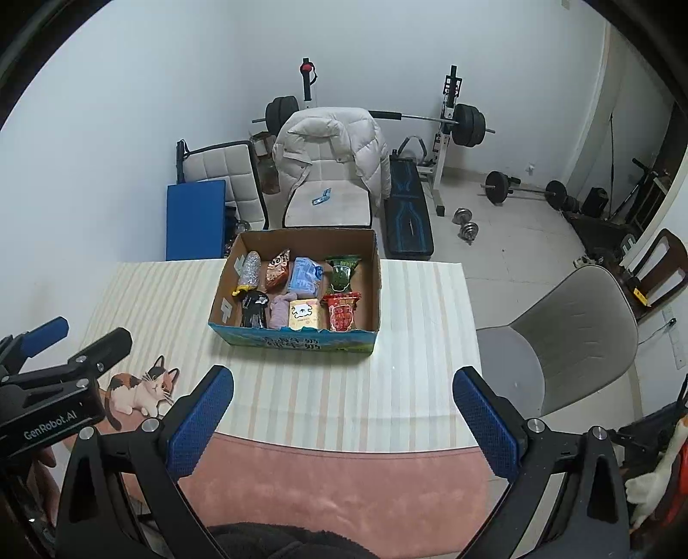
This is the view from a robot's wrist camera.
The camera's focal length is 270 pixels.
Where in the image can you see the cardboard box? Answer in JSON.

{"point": [297, 341]}

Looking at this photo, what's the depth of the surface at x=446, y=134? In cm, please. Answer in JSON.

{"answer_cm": 152.0}

